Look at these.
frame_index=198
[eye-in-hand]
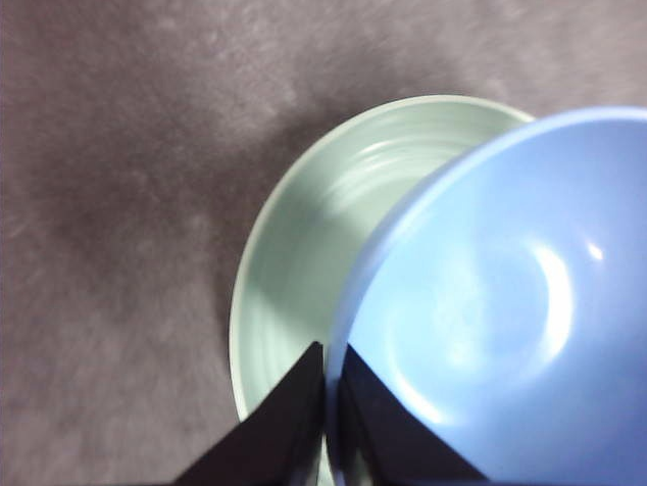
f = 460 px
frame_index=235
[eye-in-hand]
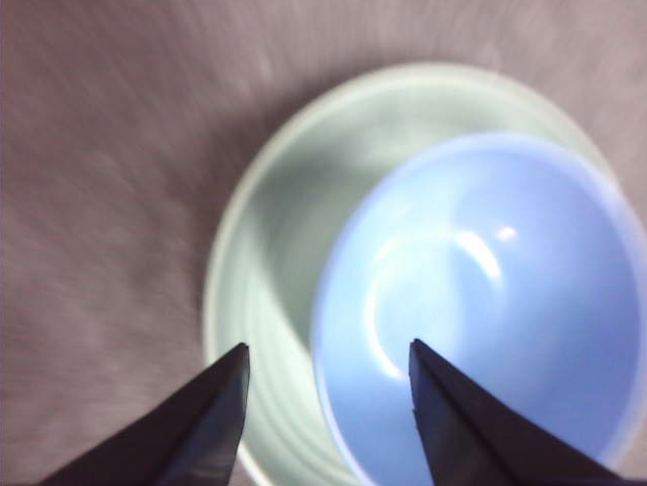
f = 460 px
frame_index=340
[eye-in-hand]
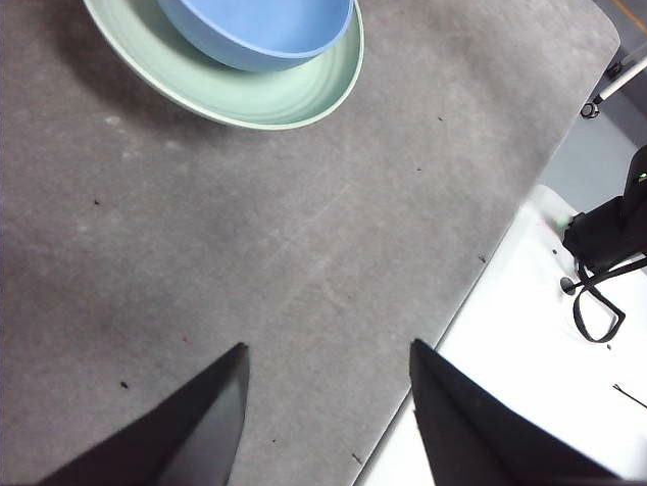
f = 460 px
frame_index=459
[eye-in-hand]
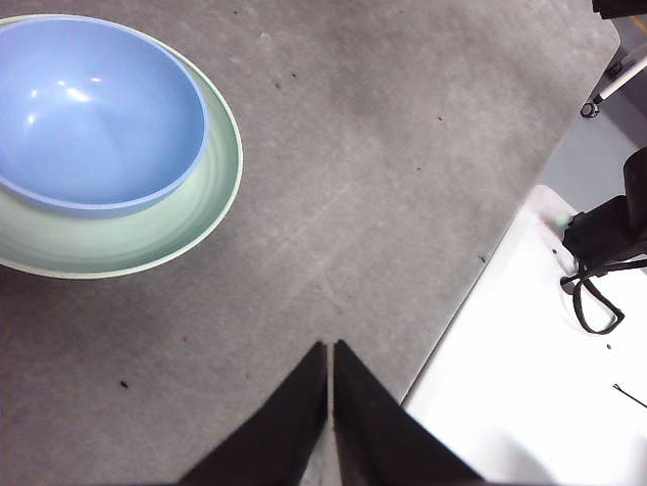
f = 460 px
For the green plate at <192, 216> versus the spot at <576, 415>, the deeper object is the spot at <576, 415>.
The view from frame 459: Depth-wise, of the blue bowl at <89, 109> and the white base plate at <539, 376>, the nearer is the blue bowl.
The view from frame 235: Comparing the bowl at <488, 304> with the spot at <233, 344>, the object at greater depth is the bowl at <488, 304>.
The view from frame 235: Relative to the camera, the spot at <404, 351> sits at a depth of 21 cm.
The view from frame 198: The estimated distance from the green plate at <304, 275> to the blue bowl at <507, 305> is 8 cm.
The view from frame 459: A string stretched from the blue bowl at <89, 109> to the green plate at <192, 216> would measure 10 cm.
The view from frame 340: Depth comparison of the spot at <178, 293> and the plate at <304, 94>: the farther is the plate at <304, 94>.
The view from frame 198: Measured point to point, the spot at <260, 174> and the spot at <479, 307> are 10 cm apart.
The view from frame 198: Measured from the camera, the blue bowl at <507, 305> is 15 cm away.
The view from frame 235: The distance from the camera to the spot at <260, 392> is 19 cm.
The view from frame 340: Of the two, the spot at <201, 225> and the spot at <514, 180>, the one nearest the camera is the spot at <201, 225>.
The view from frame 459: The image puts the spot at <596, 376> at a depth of 44 cm.
